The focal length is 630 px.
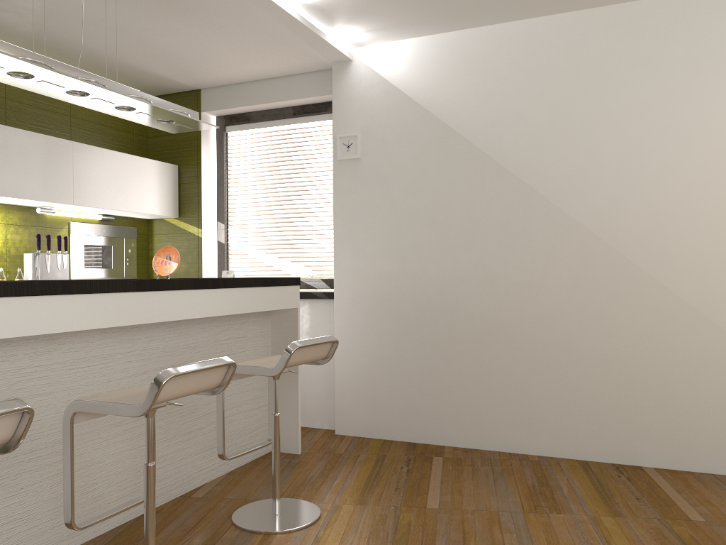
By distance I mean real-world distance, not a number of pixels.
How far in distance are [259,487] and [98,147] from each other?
104 inches

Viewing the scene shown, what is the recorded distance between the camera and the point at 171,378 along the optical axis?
1.98 m

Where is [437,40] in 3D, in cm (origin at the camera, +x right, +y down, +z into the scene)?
(50, -156, 421)

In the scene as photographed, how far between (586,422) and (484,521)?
1.24 meters

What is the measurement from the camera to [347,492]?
3.31m

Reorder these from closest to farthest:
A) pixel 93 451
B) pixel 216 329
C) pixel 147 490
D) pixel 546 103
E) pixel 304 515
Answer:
pixel 147 490, pixel 93 451, pixel 304 515, pixel 216 329, pixel 546 103

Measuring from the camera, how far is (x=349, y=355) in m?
4.47

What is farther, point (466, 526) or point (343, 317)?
point (343, 317)

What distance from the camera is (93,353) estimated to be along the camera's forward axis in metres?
2.77

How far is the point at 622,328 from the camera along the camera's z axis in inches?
148

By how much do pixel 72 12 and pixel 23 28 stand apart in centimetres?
46

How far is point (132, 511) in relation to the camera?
117 inches

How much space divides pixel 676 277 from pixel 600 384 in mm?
766

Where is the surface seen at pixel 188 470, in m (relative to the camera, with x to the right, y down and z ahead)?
(-0.93, 1.05, 3.35)

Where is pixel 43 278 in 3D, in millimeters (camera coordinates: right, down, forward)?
(-2148, 41, 4228)

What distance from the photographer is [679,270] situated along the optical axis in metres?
3.63

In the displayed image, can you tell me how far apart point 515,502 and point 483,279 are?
4.76 feet

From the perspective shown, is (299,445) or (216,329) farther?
(299,445)

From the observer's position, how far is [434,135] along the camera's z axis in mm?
4223

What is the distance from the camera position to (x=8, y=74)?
2.60 metres

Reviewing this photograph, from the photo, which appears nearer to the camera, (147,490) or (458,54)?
(147,490)

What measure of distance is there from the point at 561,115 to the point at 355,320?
1917 millimetres

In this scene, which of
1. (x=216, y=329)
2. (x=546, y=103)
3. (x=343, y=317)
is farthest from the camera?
(x=343, y=317)
